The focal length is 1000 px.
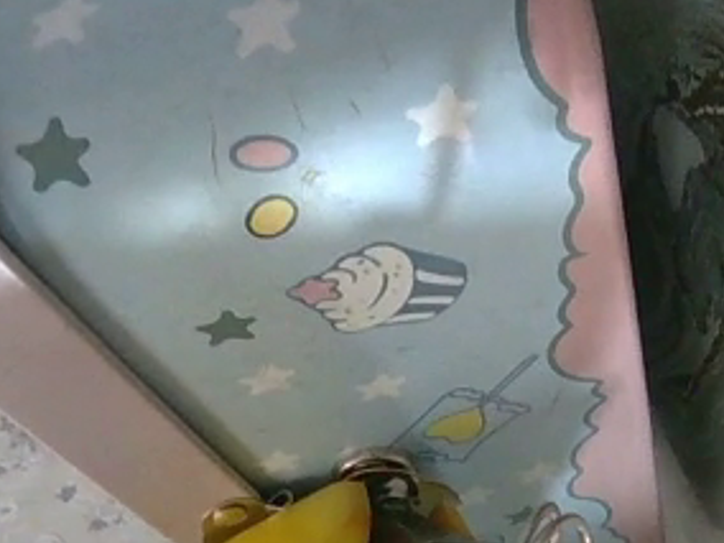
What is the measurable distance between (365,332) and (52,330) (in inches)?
1.34

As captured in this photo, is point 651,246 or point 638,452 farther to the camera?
point 651,246

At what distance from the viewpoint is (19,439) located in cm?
76.0

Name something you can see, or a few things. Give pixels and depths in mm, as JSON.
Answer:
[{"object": "padlock", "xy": [421, 541], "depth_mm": 134}]

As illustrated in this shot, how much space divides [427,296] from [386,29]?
32 millimetres

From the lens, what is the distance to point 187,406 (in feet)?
0.412

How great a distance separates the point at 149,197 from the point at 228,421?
41mm

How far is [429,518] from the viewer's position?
0.140 m

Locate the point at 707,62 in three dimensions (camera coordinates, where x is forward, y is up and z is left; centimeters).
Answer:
(15.3, 3.4, -5.5)

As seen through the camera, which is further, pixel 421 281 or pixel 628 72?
pixel 628 72

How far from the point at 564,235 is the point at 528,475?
0.055 meters

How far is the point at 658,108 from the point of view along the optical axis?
17.8cm

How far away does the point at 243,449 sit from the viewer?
136mm

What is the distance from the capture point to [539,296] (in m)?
0.116

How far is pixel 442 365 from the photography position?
125 mm

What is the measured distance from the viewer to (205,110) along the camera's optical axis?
97 mm

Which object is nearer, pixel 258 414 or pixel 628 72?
pixel 258 414

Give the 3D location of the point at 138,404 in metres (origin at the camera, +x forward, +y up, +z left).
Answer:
(0.121, -0.015, 0.026)
